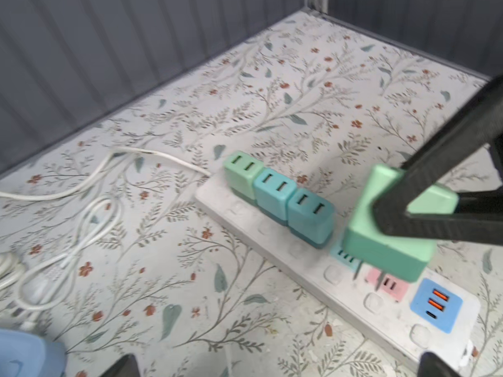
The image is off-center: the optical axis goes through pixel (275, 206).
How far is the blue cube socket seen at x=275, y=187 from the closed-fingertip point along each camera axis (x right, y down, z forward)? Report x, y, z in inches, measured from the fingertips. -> (0.0, -2.8, 6.8)
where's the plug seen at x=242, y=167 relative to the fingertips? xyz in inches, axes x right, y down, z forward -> (-1.4, -3.6, 7.6)
